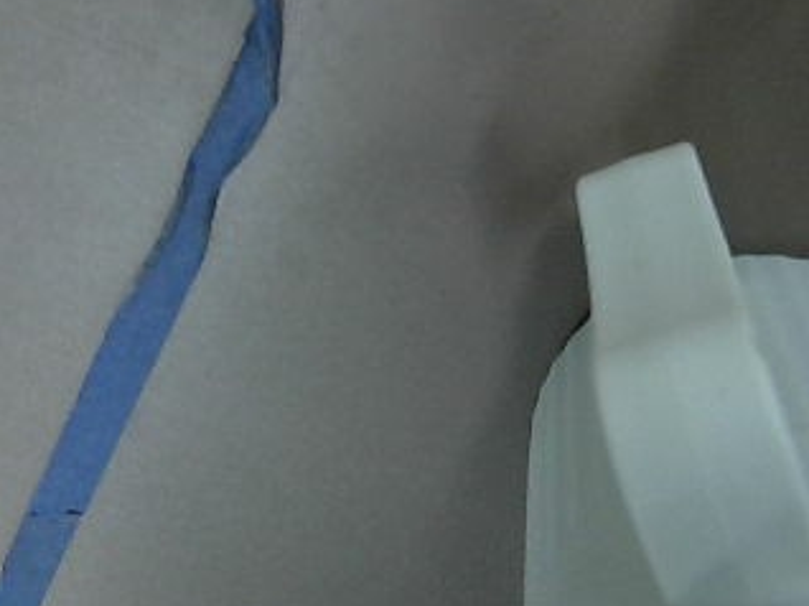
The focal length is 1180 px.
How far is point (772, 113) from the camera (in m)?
0.190
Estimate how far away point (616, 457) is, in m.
0.124
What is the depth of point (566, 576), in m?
0.150
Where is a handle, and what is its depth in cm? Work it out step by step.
Pixel: (698, 439)
Edges: (602, 421), (763, 366)
Span in the image = sqrt((763 - 602)^2 + (421 - 366)^2) = 170 px
Actual span ≈ 1.8 cm
Distance = focal length * actual span / span in the image = 1180 * 1.8 / 170 = 12.5 cm
